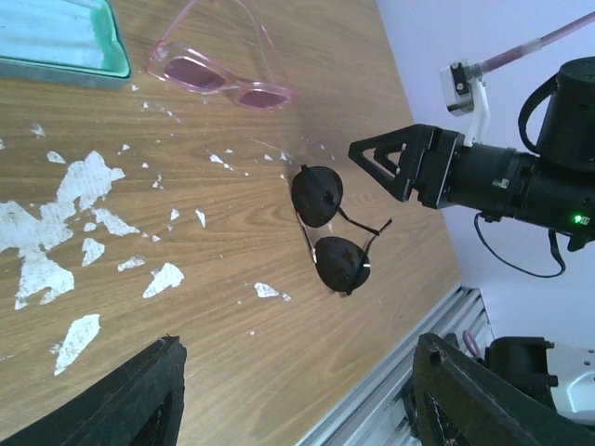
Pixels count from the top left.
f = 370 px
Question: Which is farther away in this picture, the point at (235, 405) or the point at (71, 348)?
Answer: the point at (235, 405)

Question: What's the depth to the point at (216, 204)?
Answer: 31cm

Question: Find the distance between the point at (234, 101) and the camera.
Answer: 36cm

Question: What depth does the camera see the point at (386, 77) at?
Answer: 67cm

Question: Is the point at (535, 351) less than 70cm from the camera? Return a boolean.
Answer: true

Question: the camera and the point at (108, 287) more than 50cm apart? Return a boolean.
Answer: false

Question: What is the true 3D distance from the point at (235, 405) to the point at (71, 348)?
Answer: 13cm

